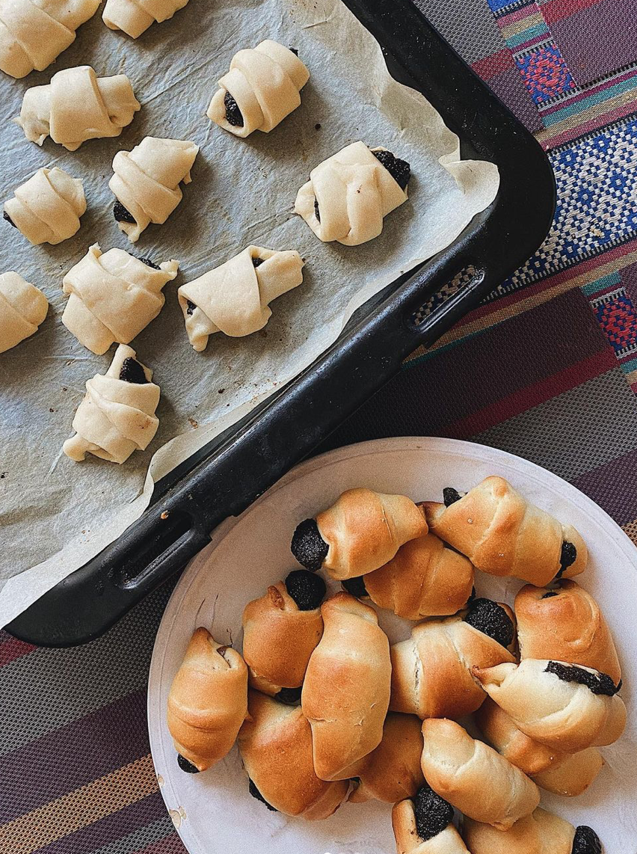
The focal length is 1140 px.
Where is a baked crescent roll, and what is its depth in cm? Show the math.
Pixel: (347, 686)
Edges: (338, 779), (354, 597)
Span in the image = sqrt((354 - 338)^2 + (779 - 597)^2) = 183 px
Real span ≈ 8.8 cm
Depth = focal length * real span / span in the image = 1140 * 8.8 / 183 = 54.8 cm
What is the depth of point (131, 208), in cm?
55.6
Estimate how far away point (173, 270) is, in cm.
56.6
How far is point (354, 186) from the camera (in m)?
0.547
